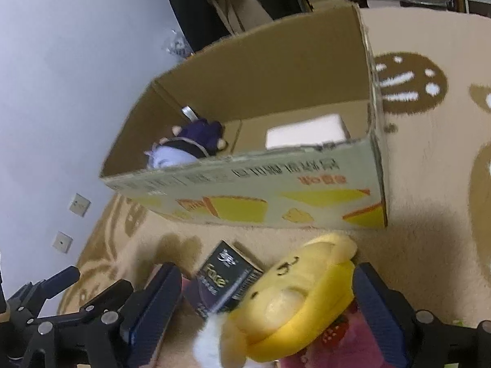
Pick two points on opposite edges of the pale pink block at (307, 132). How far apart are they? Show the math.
True span ≈ 5.0 cm
Opposite edges: (265, 139), (344, 126)
Apparent span = √((344 - 265)² + (139 - 126)²) = 80 px
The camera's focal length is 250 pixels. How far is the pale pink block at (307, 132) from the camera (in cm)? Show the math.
Depth = focal length · true span / apparent span = 250 · 5.0 / 80 = 15.6 cm
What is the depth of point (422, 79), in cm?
21.9
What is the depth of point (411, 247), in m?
0.161
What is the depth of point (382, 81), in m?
0.243
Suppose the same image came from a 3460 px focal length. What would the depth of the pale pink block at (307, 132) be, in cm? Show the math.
Depth = focal length · true span / apparent span = 3460 · 5.0 / 80 = 216.2 cm
